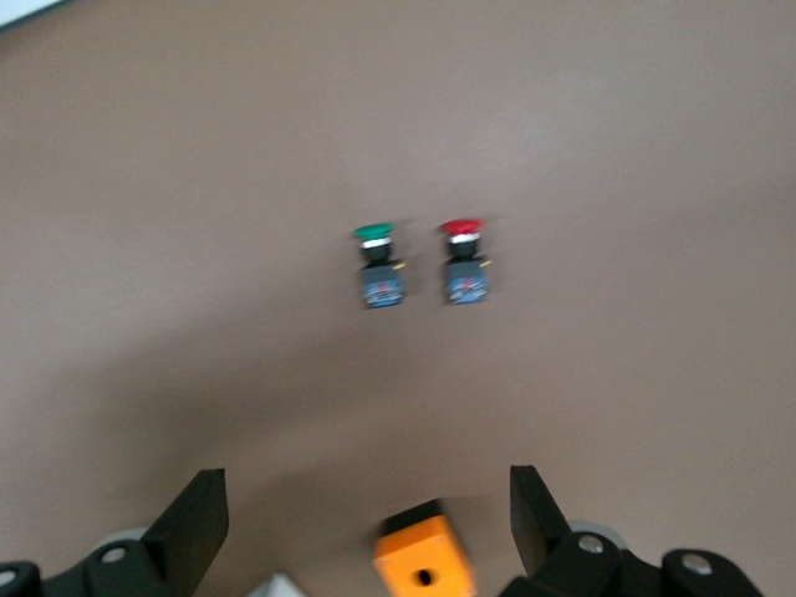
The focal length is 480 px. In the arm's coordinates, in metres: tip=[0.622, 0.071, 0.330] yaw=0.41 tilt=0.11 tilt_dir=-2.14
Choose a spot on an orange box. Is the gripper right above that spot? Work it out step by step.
Orange box: pixel (418, 560)
Spot straight below the gripper: (416, 301)
Offset right in the picture ≈ 0.002 m
Offset up in the picture ≈ -0.253 m
Picture right, in the arm's axes = (cos(yaw), sin(yaw)) = (cos(0.41), sin(0.41)) = (0.917, 0.399)
Picture up, in the arm's axes = (-sin(yaw), cos(yaw)) = (-0.399, 0.917)
Move = offset right · picture right + offset up · picture up = 0.002 · (0.917, 0.399) + (-0.253) · (-0.399, 0.917) = (0.103, -0.231) m
Target = tip + move = (0.622, 0.071) + (0.103, -0.231) = (0.725, -0.160) m
Distance to move = √(0.103² + (-0.231)²) = 0.253 m
Lined up (within 0.02 m)? 0.253 ≥ 0.02, so no
